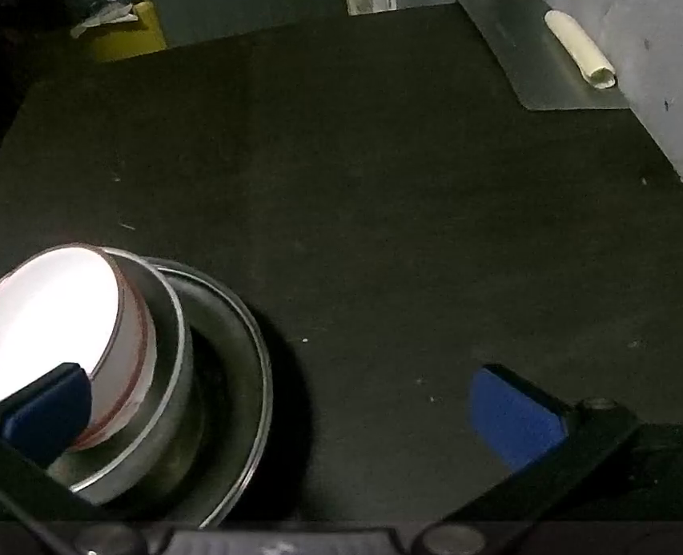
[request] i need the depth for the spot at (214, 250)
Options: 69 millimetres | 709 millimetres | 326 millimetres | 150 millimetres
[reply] 326 millimetres
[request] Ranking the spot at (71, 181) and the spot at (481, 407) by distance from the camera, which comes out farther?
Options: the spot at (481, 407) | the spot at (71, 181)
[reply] the spot at (71, 181)
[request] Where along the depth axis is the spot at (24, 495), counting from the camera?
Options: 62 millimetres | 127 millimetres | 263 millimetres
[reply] 62 millimetres
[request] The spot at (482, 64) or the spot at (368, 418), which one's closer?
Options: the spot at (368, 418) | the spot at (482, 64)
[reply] the spot at (368, 418)
